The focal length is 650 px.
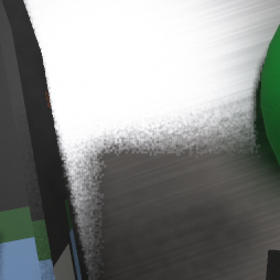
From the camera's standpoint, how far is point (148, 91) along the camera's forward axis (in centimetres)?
15.6

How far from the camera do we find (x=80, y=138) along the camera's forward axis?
0.156 meters

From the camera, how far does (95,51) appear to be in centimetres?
15.6

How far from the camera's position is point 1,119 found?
15.3cm

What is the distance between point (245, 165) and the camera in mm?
157

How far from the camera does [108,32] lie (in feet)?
0.512

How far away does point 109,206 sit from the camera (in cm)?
15.7
